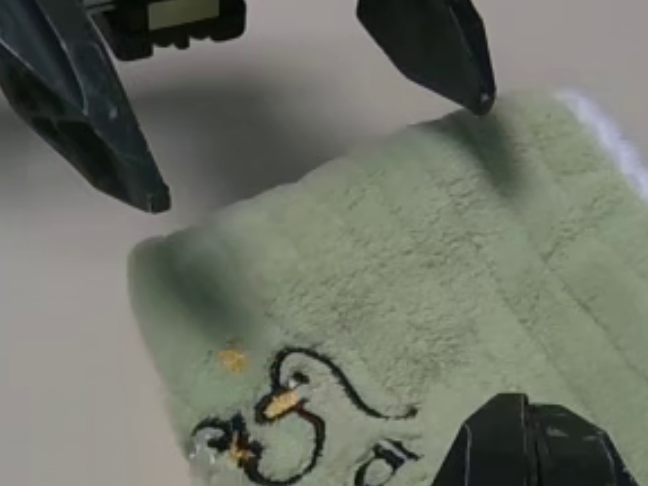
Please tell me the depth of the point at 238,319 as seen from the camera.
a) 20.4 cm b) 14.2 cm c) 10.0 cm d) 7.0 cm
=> a) 20.4 cm
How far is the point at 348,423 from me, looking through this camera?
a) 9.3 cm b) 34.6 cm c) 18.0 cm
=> c) 18.0 cm
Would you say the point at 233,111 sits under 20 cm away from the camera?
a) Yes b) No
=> b) No
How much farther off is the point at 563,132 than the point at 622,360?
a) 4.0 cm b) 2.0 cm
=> a) 4.0 cm
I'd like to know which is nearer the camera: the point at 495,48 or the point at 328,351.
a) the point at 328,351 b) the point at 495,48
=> a) the point at 328,351
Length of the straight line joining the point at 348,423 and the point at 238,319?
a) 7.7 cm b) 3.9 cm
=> b) 3.9 cm
